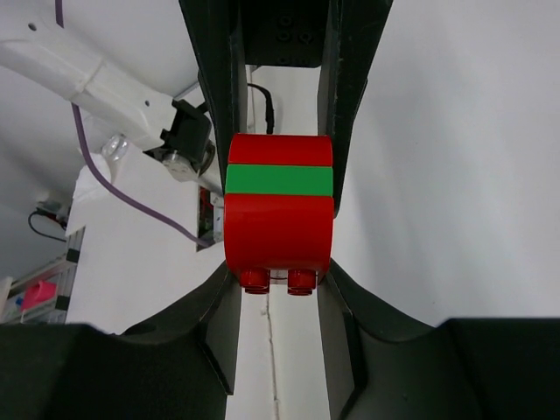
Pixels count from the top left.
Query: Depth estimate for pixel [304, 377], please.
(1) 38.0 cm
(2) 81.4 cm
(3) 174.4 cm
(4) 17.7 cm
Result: 1
